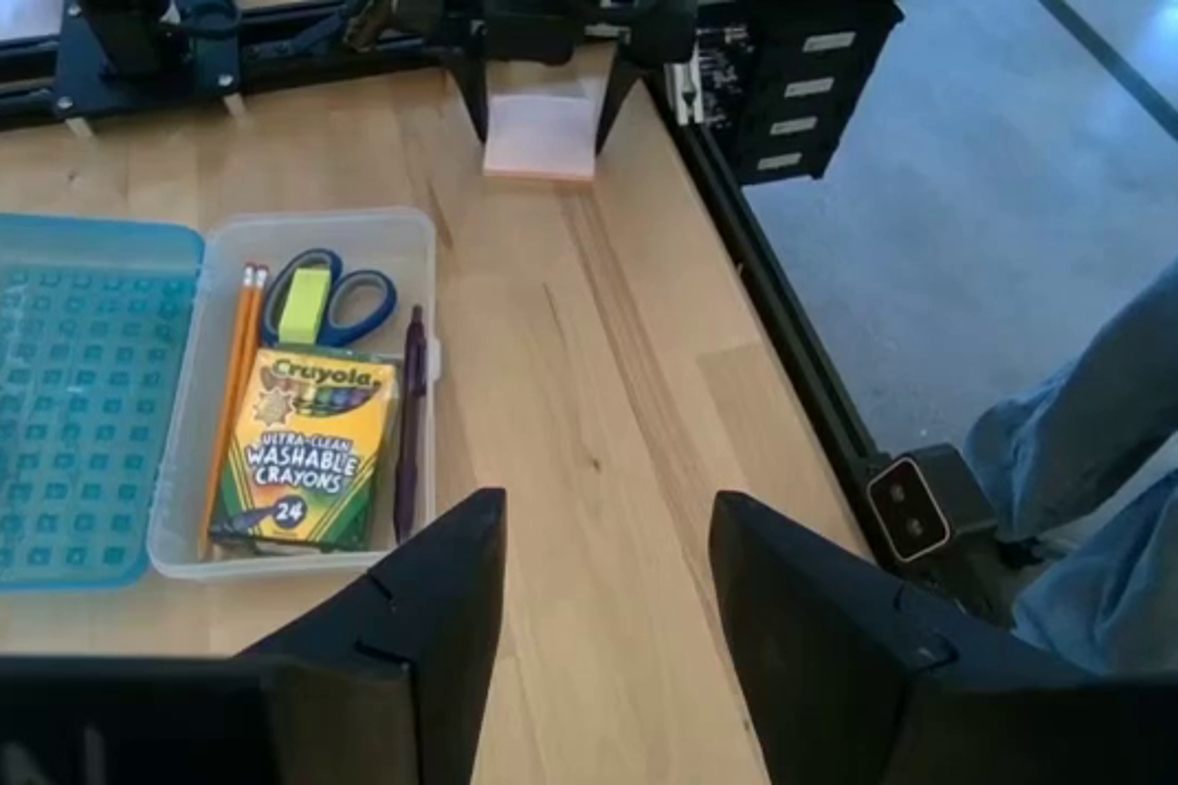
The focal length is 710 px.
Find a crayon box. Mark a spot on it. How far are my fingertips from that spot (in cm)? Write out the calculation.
Where the fingertips would meet: pixel (613, 527), depth: about 11.0 cm
Crayon box: pixel (306, 449), depth: about 34.7 cm
Forward = object depth - fingertip depth = 34.7 - 11.0 = 23.7 cm
Right of the fingertips: about -12.7 cm
Down from the fingertips: about 0.4 cm
Distance = sqrt(forward^2 + right^2 + down^2) = sqrt(23.7^2 + (-12.7)^2 + 0.4^2) = 26.9 cm
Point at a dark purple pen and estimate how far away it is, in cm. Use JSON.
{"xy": [407, 418], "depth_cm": 37.6}
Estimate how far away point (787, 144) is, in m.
0.693
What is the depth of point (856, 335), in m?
1.405
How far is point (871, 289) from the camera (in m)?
1.463
